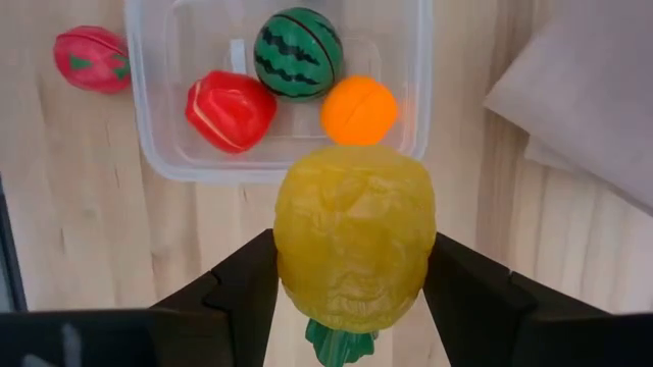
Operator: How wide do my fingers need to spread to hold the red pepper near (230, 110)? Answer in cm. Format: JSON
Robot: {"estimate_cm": 5.7}
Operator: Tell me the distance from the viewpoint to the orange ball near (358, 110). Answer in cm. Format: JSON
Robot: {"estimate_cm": 21.0}
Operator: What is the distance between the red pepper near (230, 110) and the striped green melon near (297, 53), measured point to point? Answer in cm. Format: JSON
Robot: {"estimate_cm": 5.9}
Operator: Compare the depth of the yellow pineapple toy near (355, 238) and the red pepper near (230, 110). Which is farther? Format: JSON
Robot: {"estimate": "red pepper"}
